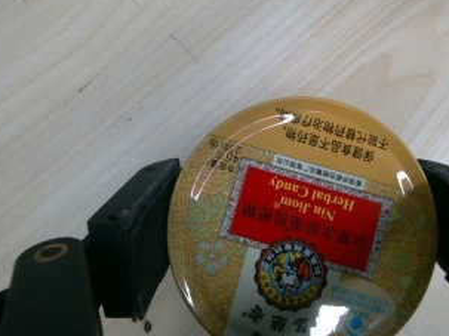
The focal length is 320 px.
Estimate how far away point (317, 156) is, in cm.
8.1
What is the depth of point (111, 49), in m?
0.15
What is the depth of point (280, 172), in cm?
8.0
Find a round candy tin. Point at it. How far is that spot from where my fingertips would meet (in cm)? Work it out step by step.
Where the fingertips would meet: pixel (295, 179), depth ~ 11.4 cm
Round candy tin: pixel (301, 222), depth ~ 7.9 cm
Forward = object depth - fingertip depth = 7.9 - 11.4 = -3.5 cm
Right of the fingertips ~ -0.1 cm
Down from the fingertips ~ 0.8 cm
Straight-line distance = sqrt(forward**2 + right**2 + down**2) = sqrt((-3.5)**2 + (-0.1)**2 + 0.8**2) = 3.6 cm
